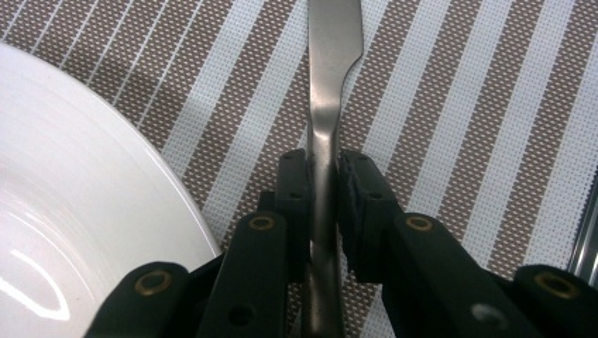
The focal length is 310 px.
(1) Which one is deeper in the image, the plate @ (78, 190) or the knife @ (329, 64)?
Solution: The knife
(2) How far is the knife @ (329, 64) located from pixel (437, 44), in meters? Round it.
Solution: Approx. 0.04 m
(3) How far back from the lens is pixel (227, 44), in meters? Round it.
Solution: Approx. 0.12 m
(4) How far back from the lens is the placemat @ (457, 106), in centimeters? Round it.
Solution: Approx. 11 cm
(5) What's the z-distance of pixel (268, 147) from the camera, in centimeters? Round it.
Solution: Approx. 11 cm
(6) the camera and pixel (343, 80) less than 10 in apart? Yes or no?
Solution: Yes
